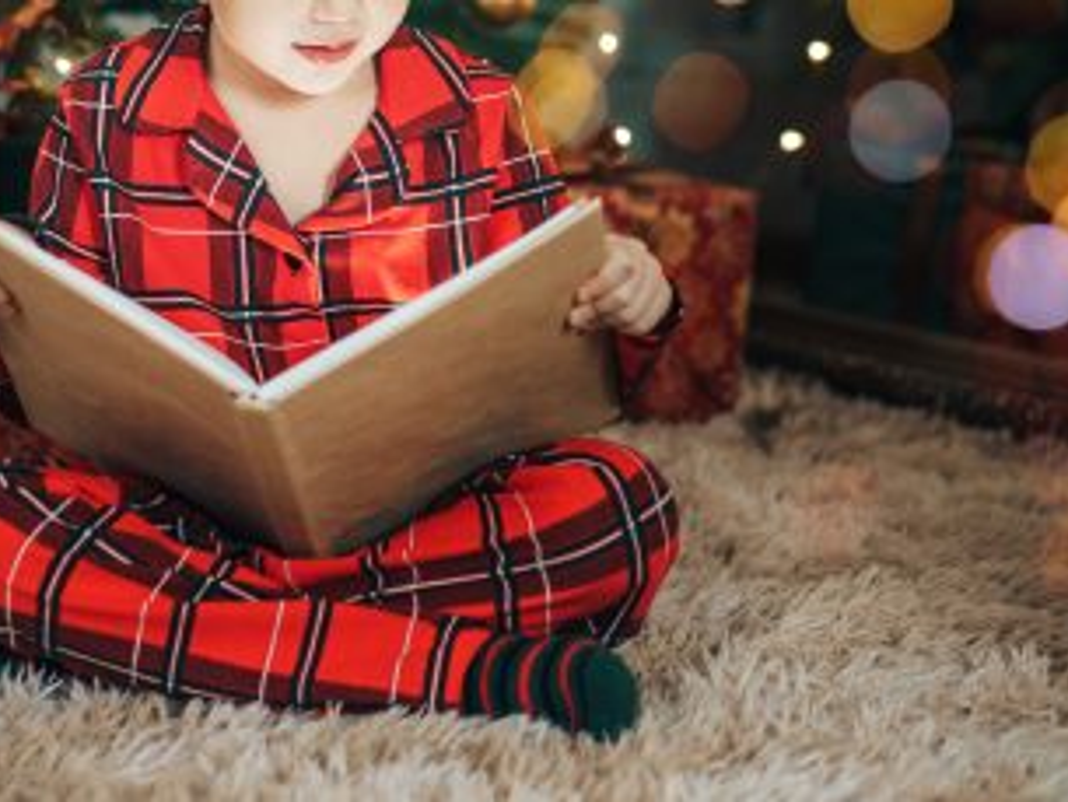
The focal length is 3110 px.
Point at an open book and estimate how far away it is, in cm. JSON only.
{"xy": [320, 404], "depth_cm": 167.5}
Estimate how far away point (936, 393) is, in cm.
267.8
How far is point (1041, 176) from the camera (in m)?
2.79
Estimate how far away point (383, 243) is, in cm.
188.4
